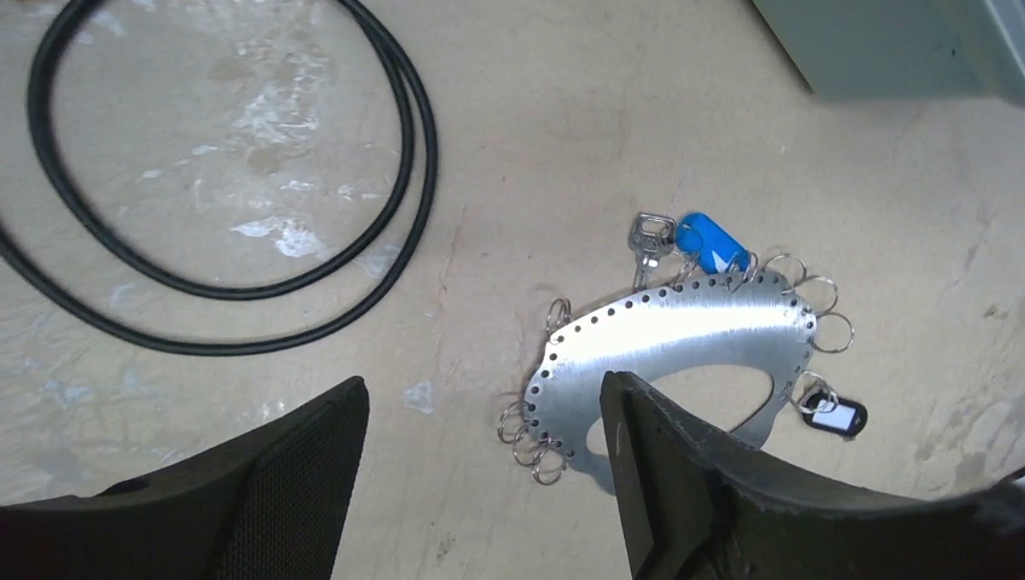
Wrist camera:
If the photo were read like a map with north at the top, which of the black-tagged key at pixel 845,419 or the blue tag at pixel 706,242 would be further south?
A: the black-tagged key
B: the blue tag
A
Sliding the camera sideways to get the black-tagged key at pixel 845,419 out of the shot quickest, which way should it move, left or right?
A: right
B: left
B
